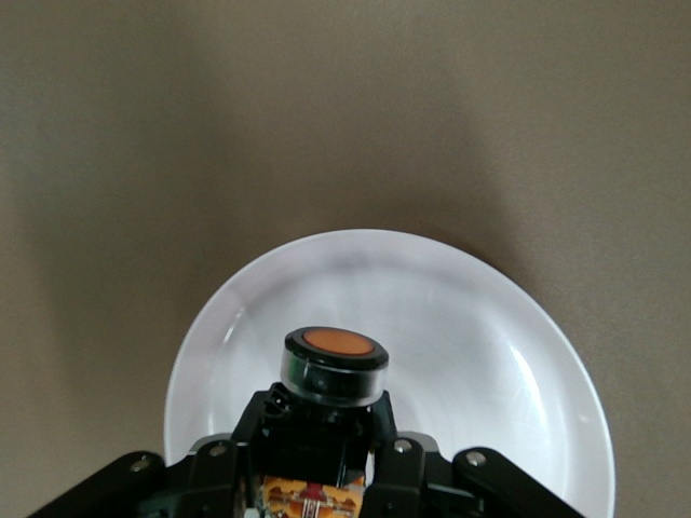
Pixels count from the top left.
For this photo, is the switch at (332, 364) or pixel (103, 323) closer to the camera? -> The closer one is the switch at (332, 364).
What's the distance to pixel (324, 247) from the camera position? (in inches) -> Approximately 7.0 inches.
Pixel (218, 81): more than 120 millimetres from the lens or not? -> Yep.
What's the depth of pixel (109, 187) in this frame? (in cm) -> 21.9 centimetres from the camera.
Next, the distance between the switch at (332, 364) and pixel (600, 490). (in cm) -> Straight line: 11.7 centimetres.
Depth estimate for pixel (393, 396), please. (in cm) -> 18.2 centimetres from the camera.
